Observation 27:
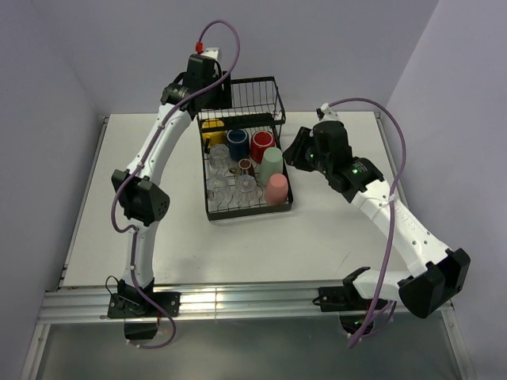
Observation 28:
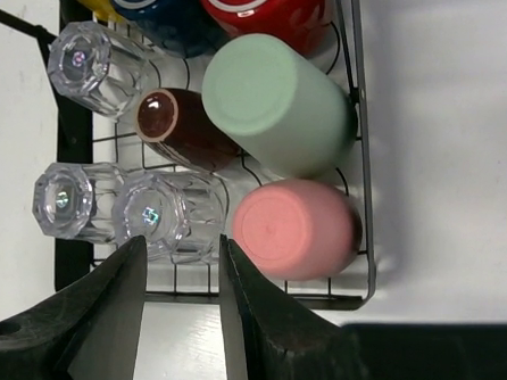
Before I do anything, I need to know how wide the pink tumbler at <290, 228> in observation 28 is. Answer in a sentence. I'd estimate 6.3 centimetres.
